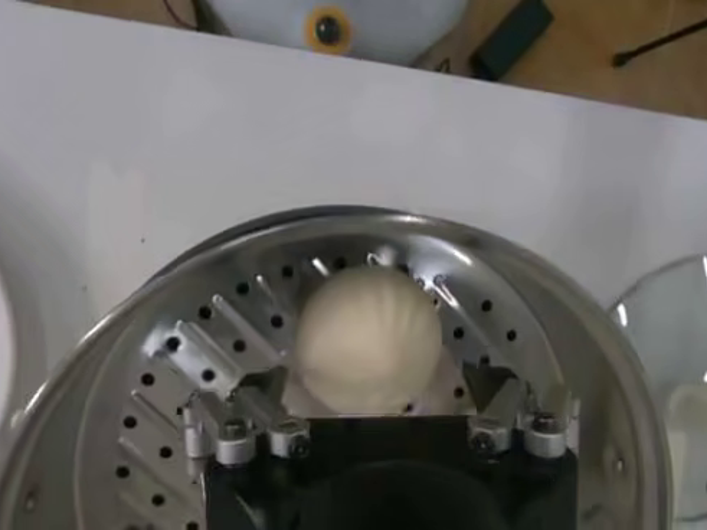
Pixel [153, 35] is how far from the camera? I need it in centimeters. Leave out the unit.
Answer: 35.7
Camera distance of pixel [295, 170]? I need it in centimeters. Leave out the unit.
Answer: 39.0
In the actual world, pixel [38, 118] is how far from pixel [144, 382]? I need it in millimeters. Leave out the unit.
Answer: 234
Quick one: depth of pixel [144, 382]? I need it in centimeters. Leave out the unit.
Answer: 24.6
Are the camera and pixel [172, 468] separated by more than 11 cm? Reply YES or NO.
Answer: YES
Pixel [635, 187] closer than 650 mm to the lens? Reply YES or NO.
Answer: YES
